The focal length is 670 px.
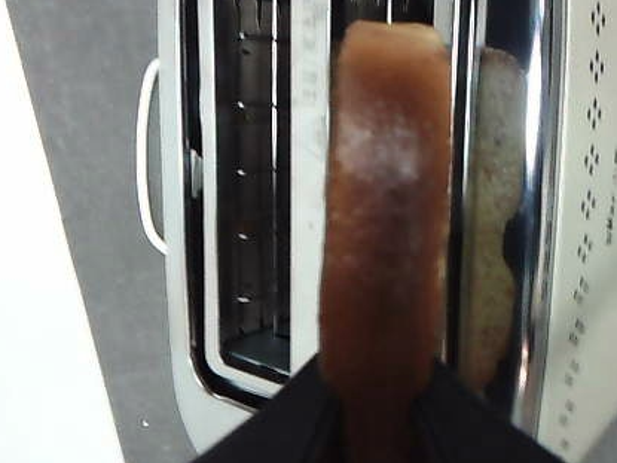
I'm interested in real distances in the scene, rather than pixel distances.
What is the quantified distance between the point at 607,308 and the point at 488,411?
15.5 cm

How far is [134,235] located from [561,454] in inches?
17.59

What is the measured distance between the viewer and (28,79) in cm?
65.4

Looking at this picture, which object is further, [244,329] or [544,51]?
[244,329]

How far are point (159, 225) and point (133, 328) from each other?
0.343 feet

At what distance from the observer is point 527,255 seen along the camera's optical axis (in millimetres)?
176

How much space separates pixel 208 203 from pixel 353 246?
0.552ft

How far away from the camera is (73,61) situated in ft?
1.99

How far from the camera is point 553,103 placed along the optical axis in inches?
6.70

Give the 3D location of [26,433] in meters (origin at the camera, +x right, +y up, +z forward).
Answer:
(-0.240, -0.173, 0.614)

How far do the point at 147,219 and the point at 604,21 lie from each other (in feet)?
1.46

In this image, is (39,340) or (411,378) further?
(39,340)

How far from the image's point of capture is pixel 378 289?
93 mm

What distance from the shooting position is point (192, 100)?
25.3cm

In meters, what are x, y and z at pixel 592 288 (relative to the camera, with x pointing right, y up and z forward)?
(0.090, -0.018, 0.208)

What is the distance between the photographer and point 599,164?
19.9 centimetres

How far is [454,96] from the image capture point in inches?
7.04

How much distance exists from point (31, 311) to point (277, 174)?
43.7 centimetres

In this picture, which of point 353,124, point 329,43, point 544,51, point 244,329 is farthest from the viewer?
point 244,329

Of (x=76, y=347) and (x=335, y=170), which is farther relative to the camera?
(x=76, y=347)

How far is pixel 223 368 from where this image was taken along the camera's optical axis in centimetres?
26.0

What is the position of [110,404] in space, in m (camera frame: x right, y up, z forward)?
(-0.181, -0.159, 0.653)

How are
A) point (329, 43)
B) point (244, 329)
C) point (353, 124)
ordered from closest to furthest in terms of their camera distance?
point (353, 124) < point (329, 43) < point (244, 329)
